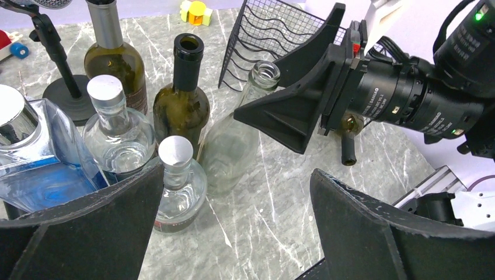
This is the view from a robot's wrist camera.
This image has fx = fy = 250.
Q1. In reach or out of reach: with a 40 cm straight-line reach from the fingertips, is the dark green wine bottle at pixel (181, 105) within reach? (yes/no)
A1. yes

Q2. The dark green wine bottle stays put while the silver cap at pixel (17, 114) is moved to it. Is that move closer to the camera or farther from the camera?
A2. farther

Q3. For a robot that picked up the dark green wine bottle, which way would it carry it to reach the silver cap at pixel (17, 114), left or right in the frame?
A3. left

